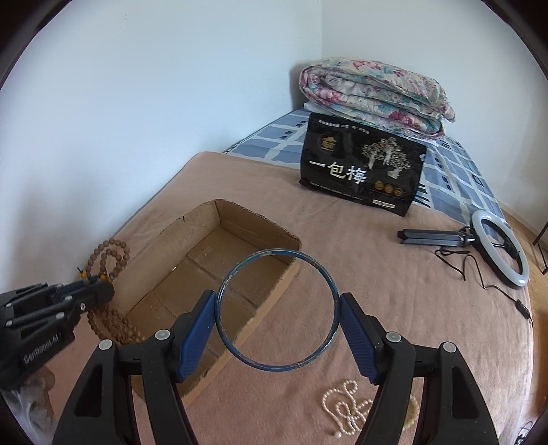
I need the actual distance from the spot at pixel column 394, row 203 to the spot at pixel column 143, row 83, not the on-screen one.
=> Roughly 57.3 cm.
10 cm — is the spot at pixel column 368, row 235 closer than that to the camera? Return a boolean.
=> False
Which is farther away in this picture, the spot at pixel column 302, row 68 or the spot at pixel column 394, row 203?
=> I think the spot at pixel column 302, row 68.
